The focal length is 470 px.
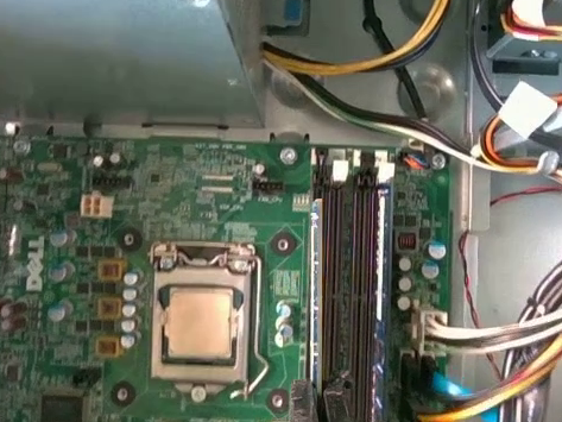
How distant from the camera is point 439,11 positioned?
177 mm

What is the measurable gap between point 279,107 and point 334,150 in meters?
0.038

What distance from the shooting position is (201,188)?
23.1cm

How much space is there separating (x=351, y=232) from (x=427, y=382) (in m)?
0.073

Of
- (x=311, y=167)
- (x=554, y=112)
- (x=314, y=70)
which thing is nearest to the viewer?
(x=554, y=112)

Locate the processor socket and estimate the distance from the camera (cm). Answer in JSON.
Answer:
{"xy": [200, 322], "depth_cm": 22.3}

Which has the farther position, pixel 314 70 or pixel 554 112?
pixel 314 70

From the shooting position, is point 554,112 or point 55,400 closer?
point 554,112

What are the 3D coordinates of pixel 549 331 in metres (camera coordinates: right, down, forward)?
(0.099, 0.044, 0.171)

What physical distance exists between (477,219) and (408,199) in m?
0.037

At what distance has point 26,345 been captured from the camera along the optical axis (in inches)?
9.10

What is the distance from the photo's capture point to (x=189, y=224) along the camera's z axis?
0.231 meters

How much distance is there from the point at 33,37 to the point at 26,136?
123mm

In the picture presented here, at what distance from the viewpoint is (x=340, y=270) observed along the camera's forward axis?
0.727 feet

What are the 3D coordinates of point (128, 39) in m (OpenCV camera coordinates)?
(-0.042, -0.047, 0.130)

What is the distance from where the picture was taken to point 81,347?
23.0 centimetres

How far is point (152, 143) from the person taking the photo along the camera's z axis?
9.19 inches

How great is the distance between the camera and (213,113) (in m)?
0.212
